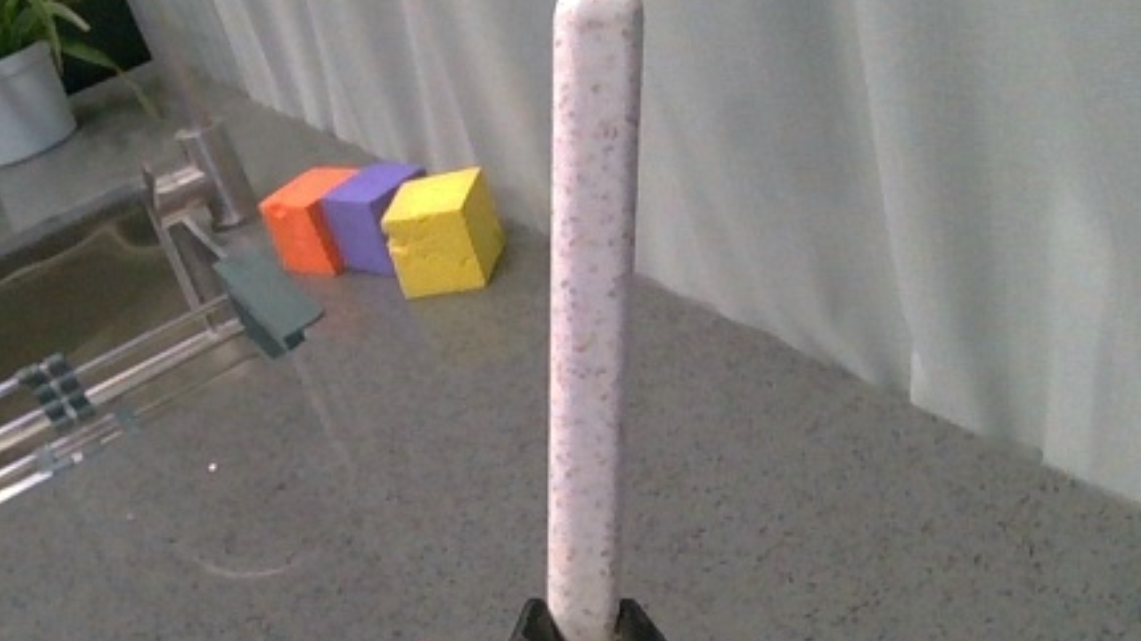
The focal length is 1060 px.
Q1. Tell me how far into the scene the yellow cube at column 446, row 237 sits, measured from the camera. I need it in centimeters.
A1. Its depth is about 67.6 cm.

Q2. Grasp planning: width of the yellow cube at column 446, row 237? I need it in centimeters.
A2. Roughly 7.5 cm.

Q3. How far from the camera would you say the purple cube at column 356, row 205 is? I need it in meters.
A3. Roughly 0.717 m from the viewpoint.

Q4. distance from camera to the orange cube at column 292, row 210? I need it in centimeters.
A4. Close to 75.5 cm.

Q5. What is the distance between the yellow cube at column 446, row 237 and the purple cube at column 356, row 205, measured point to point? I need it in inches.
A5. Estimated: 3.1 in.

